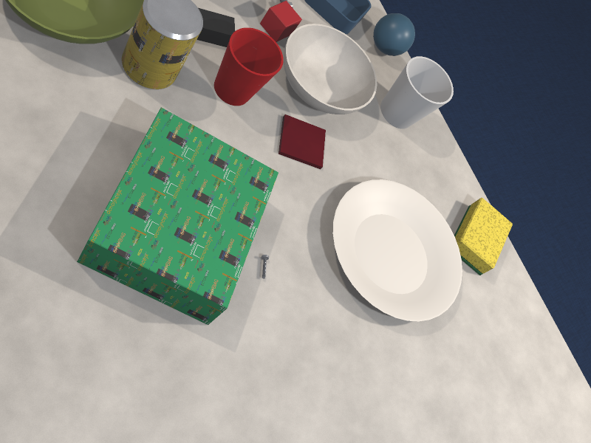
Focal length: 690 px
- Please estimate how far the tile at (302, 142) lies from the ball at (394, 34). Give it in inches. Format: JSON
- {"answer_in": 10.3}
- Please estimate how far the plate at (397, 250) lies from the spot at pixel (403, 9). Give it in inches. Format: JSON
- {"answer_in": 75.7}
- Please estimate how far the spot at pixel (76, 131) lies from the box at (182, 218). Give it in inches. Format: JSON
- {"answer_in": 7.1}
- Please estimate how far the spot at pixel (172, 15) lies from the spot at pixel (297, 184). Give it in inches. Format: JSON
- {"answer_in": 10.6}
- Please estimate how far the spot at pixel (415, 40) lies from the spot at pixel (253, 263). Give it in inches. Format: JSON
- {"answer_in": 77.7}
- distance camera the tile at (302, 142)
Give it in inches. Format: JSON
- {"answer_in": 37.8}
